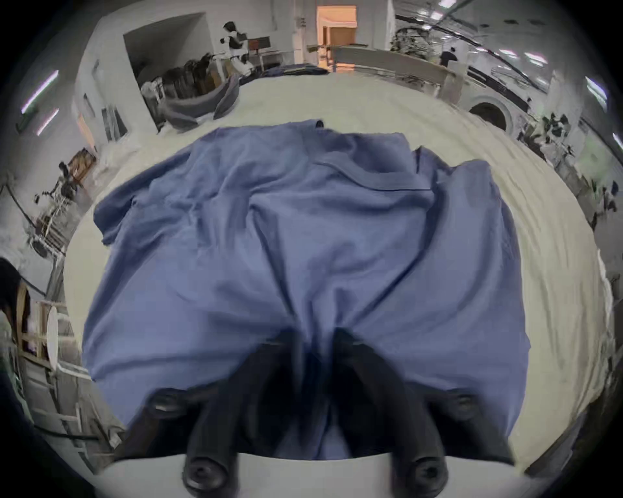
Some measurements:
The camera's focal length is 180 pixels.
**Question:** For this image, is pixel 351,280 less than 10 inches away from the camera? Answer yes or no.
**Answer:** yes

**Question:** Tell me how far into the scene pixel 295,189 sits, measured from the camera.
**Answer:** 5.7 inches

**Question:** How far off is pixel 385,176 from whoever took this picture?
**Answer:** 5.7 inches

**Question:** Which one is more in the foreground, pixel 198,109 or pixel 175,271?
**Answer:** pixel 175,271

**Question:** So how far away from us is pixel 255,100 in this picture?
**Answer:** 11.9 inches

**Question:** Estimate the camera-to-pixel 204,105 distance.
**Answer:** 10.9 inches

